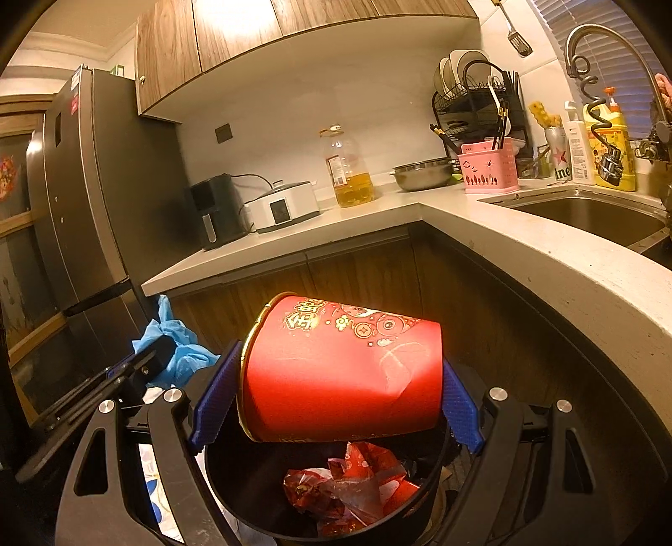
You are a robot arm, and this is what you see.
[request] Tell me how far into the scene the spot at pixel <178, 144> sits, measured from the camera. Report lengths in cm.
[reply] 108.2 cm
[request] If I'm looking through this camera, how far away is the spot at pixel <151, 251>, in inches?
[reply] 33.7 in
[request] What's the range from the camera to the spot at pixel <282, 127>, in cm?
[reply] 108.1 cm
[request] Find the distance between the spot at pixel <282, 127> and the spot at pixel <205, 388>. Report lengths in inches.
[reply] 50.1 in
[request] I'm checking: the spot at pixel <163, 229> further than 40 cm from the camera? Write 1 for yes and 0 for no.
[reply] 1
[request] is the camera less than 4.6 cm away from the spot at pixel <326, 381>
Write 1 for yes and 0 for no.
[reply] 0
